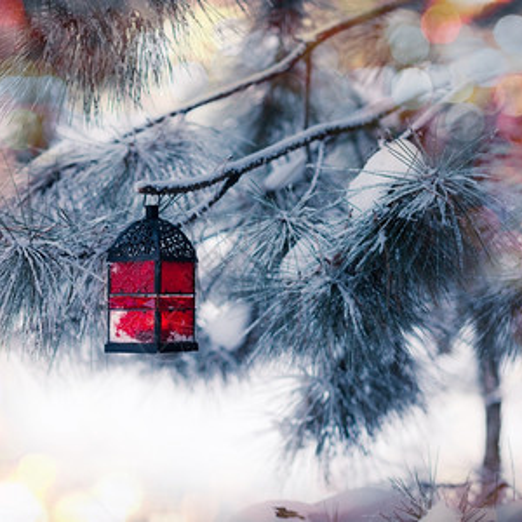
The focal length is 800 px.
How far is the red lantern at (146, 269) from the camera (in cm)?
108.6
